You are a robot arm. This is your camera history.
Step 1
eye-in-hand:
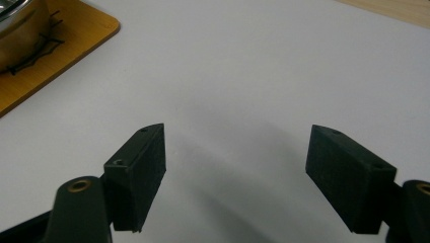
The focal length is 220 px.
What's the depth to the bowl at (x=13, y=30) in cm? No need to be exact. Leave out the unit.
15

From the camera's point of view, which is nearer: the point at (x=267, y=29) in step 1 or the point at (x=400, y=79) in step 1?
point at (x=400, y=79) in step 1

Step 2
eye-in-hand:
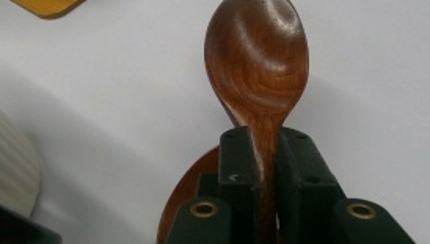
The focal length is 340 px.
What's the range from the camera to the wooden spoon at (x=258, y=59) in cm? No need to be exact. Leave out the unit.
13

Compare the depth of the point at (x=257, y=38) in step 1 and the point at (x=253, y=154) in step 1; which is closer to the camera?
point at (x=253, y=154) in step 1

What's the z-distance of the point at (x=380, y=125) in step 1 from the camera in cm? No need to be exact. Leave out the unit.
15

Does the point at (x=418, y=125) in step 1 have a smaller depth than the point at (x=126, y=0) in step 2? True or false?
True.

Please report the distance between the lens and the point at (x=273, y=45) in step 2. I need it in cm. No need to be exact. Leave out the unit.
13

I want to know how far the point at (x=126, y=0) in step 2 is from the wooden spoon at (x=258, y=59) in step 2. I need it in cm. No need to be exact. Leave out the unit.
15

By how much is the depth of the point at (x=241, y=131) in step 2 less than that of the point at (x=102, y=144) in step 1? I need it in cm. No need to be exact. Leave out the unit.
4

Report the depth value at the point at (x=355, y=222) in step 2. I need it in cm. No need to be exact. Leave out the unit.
6

